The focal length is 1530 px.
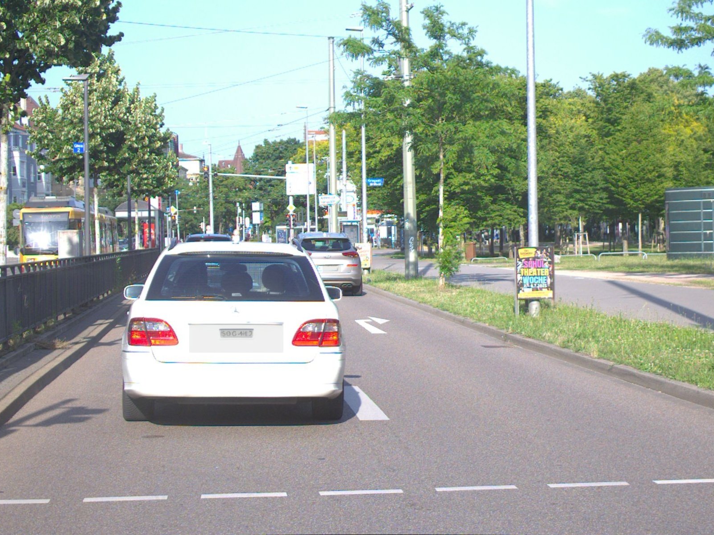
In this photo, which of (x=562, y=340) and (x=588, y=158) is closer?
(x=562, y=340)

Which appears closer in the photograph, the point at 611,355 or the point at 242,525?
the point at 242,525

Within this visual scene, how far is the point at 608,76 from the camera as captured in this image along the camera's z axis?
7950cm

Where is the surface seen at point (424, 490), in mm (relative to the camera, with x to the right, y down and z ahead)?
(406, 1333, 9186)

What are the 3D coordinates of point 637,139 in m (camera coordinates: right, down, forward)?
(13.78, -6.26, 74.85)

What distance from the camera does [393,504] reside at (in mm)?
8753

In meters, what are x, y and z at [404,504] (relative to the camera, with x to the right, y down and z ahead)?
(0.27, 1.35, 8.78)

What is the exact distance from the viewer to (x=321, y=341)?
445 inches

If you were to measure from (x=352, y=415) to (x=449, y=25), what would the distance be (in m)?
25.4

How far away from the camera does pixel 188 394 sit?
11119 millimetres

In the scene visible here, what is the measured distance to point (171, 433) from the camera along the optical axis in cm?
1180

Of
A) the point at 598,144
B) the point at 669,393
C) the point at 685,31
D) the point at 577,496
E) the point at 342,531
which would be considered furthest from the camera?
the point at 598,144

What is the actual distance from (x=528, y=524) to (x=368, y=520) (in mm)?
855

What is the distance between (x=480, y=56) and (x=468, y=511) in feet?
92.8

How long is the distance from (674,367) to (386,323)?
11433 mm

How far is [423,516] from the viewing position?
8.31m

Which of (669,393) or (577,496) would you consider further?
(669,393)

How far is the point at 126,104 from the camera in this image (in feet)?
129

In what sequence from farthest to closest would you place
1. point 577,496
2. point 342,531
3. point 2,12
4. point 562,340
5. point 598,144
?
point 598,144 → point 562,340 → point 2,12 → point 577,496 → point 342,531

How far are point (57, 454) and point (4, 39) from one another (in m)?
9.82

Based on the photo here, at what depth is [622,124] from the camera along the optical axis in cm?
7760

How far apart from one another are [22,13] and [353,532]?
13.2m

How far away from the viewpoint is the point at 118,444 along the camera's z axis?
11.2 m
